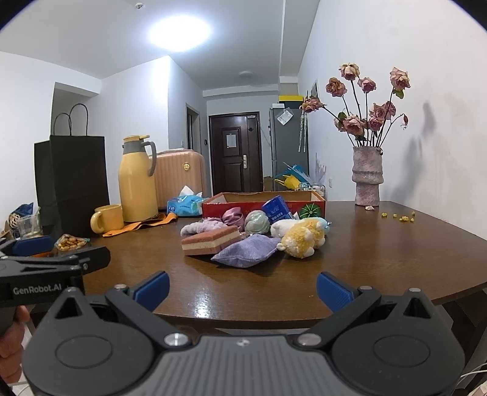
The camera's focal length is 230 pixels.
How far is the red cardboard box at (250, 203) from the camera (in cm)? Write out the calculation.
Actual size ≈ 32.2 cm
Edges: (202, 204), (325, 203)
Size in the image = √((325 - 202)² + (204 - 203)²) = 123 px
Distance from the camera = focal length × actual size / size in the image = 230 × 32.2 / 123 = 60.2 cm
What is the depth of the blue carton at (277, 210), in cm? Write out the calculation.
Actual size ≈ 5.4 cm
Edges: (268, 216), (287, 205)
Size in the image = √((287 - 268)² + (216 - 205)²) = 22 px
Distance from the camera = focal length × actual size / size in the image = 230 × 5.4 / 22 = 56.5 cm
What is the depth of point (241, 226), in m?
0.548
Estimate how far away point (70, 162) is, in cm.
51.5
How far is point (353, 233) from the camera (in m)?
0.511
